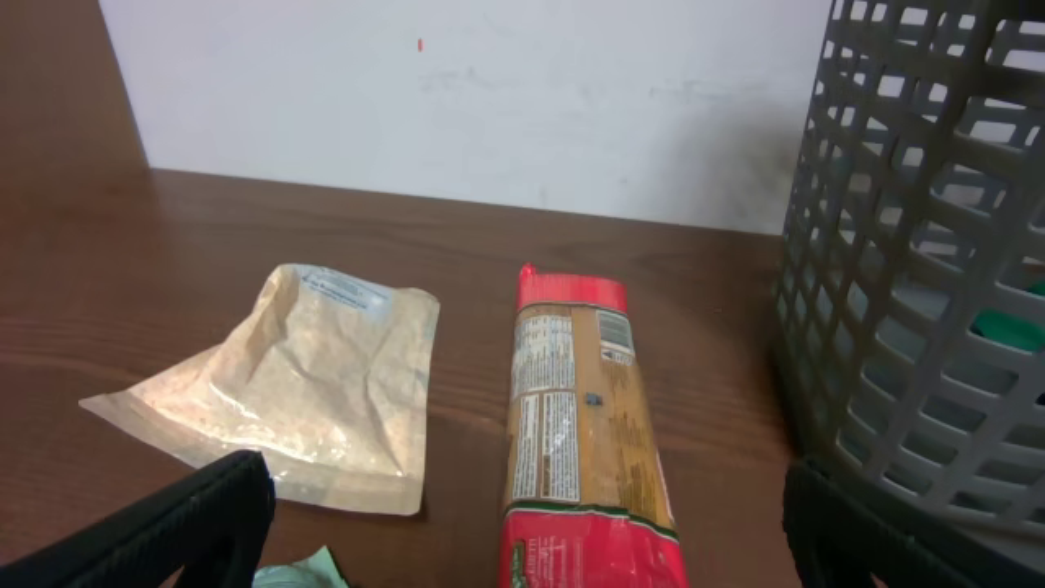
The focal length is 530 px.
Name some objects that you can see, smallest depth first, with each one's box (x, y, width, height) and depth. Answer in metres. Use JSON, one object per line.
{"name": "green object", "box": [973, 281, 72, 72], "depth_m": 0.195}
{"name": "gray plastic basket", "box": [774, 0, 271, 568], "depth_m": 0.215}
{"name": "red and brown package", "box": [498, 265, 189, 323], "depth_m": 0.247}
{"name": "clear plastic bag", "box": [80, 265, 359, 249], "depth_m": 0.319}

